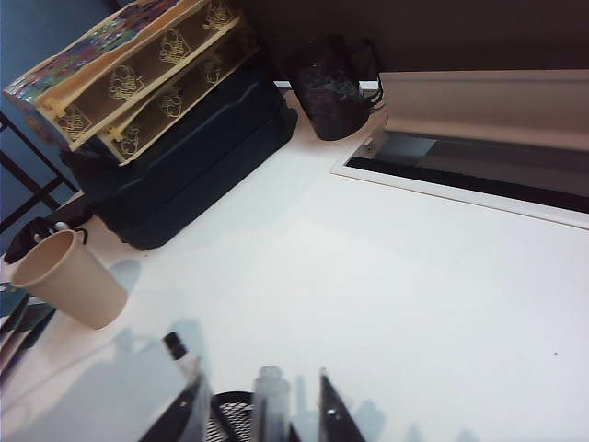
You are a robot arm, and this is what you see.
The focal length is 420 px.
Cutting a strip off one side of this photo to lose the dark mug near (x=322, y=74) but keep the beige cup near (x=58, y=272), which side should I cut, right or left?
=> right
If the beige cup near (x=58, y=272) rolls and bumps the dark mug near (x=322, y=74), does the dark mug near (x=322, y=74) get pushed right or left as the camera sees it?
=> right
